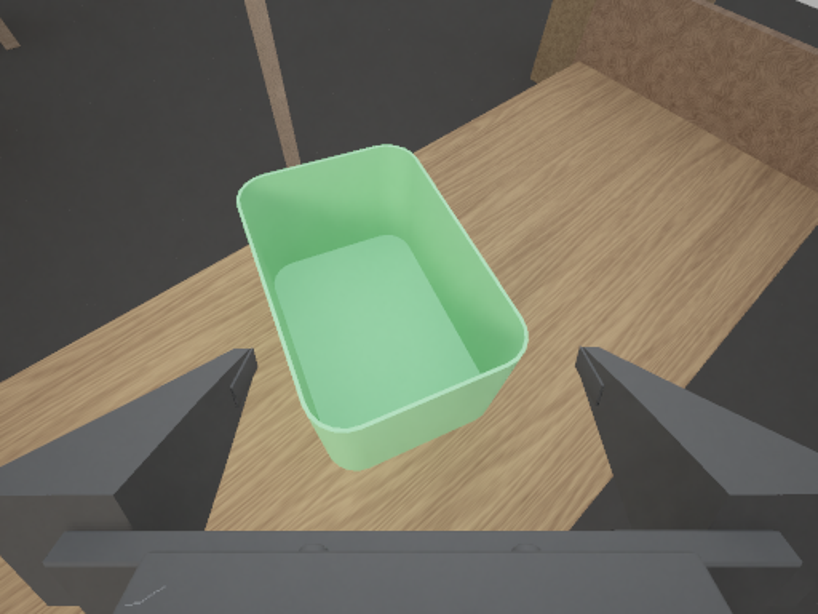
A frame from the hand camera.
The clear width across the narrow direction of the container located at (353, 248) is 0.189 m.
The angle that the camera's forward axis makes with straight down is 31°.
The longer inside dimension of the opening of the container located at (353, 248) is 0.282 m.
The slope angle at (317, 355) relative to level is 0°.
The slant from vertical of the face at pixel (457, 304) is 0°.
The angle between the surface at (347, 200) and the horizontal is 90°.
